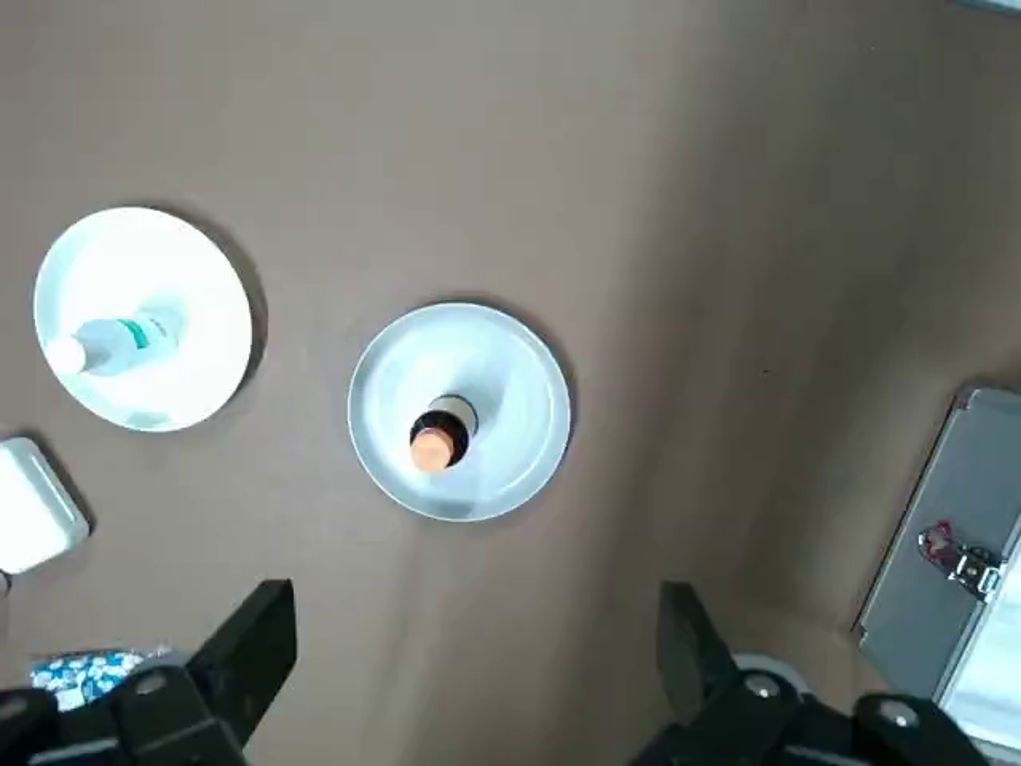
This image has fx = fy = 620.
Along the camera's viewing axis, the iodophor is 43.8 cm out.
To fit around the gray plate at <514, 353>, the fingers should spread 18.6 cm.
